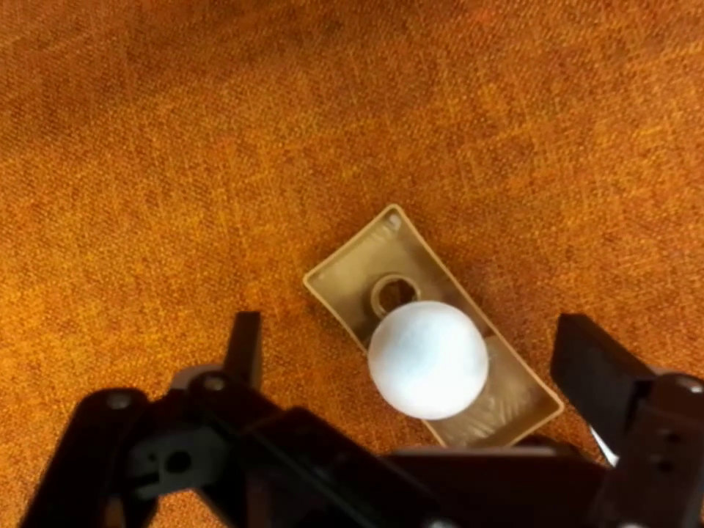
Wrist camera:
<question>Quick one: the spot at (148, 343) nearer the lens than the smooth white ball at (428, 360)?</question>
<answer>No.</answer>
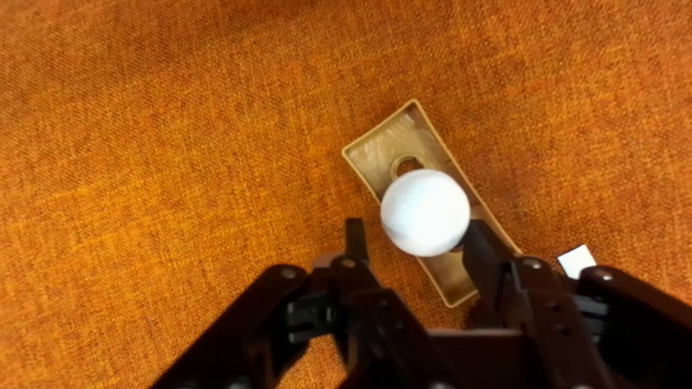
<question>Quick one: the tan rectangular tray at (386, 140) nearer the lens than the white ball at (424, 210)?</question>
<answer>No.</answer>
